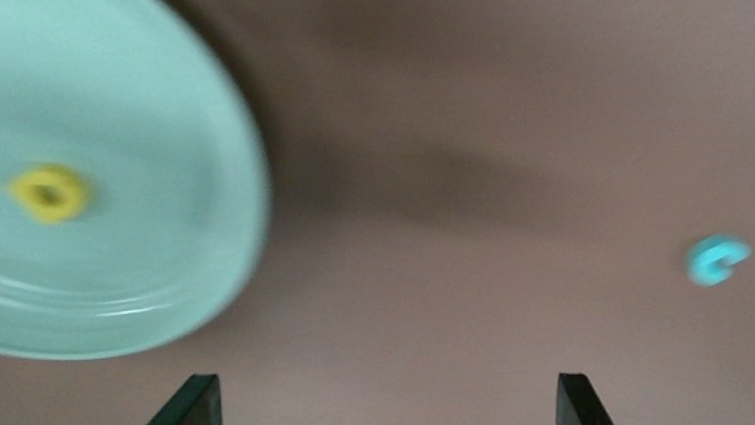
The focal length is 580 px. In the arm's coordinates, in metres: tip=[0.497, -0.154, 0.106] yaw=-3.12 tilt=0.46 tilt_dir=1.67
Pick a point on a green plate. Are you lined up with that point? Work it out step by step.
Green plate: pixel (111, 188)
Where the gripper would land: (392, 178)
Error right in the picture ~ -0.123 m
Error up in the picture ~ 0.004 m
Picture right, in the arm's axes = (cos(yaw), sin(yaw)) = (cos(-3.12), sin(-3.12)) = (-1.000, -0.022)
Picture up, in the arm's axes = (-sin(yaw), cos(yaw)) = (0.022, -1.000)
Move = error right * picture right + error up * picture up = -0.123 * (-1.000, -0.022) + 0.004 * (0.022, -1.000) = (0.123, -0.001) m
Goal = tip + move = (0.497, -0.154) + (0.123, -0.001) = (0.620, -0.155) m
Distance to move = sqrt(0.123**2 + (-0.001)**2) = 0.123 m
Lined up (within 0.02 m)? 0.123 >= 0.02, so no
